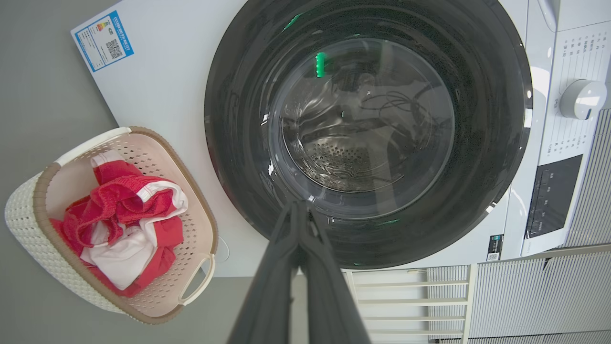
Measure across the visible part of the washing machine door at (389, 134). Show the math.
Physical span ≈ 42.6 cm
Opposite edges: (205, 134), (527, 134)
Apparent span = 527 − 205 = 322 px
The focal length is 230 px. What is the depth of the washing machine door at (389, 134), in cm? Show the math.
Depth = focal length × physical span / apparent span = 230 × 42.6 / 322 = 30.4 cm
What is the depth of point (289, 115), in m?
0.38
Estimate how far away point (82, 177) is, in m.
0.34
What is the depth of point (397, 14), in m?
0.26
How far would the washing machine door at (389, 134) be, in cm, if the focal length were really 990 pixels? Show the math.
Depth = focal length × physical span / apparent span = 990 × 42.6 / 322 = 131.0 cm
